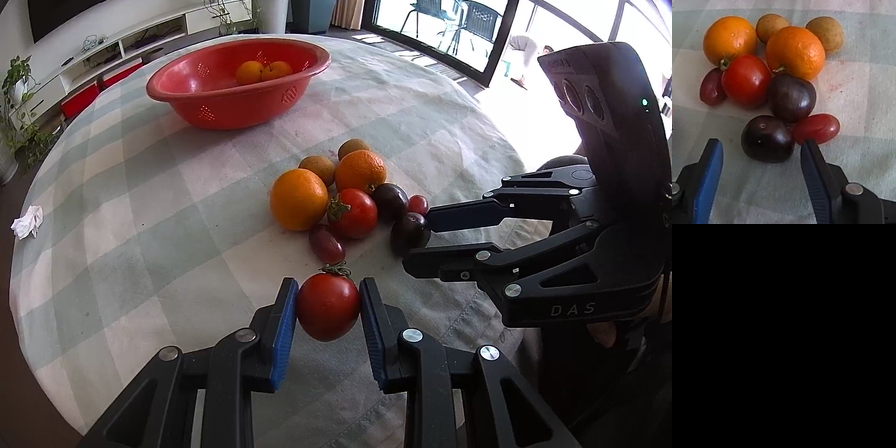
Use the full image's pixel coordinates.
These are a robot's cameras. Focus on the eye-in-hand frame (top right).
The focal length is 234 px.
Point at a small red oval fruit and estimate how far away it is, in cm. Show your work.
Position in the image: (815, 128)
Edge pixels: (795, 140), (837, 119)
Size in the image = √((837 − 795)² + (140 − 119)²) = 47 px
Physical size ≈ 2.6 cm
Distance from the camera = focal length × physical size / size in the image = 234 × 2.6 / 47 = 12.9 cm
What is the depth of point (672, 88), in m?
0.186
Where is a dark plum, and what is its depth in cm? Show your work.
Position in the image: (768, 139)
Edge pixels: (741, 134), (794, 144)
Size in the image = √((794 − 741)² + (144 − 134)²) = 54 px
Physical size ≈ 2.9 cm
Distance from the camera = focal length × physical size / size in the image = 234 × 2.9 / 54 = 12.6 cm
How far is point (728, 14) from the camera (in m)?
0.218
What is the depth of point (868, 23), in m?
0.168
